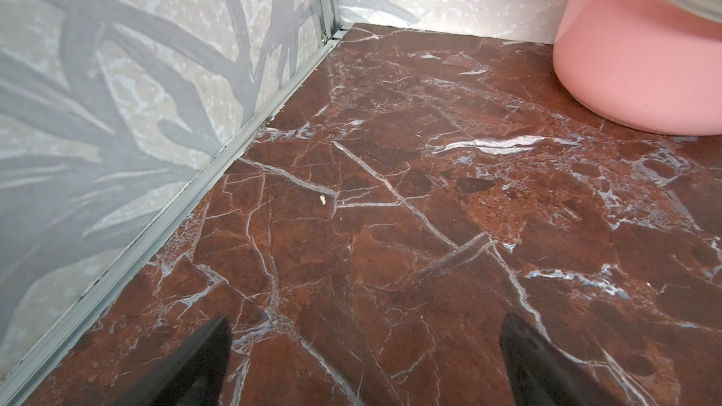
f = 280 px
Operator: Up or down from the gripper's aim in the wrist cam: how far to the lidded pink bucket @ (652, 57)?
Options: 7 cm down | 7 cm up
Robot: 7 cm up
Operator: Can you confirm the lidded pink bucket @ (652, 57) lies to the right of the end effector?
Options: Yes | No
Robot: Yes
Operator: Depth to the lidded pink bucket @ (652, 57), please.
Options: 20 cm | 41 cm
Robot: 20 cm
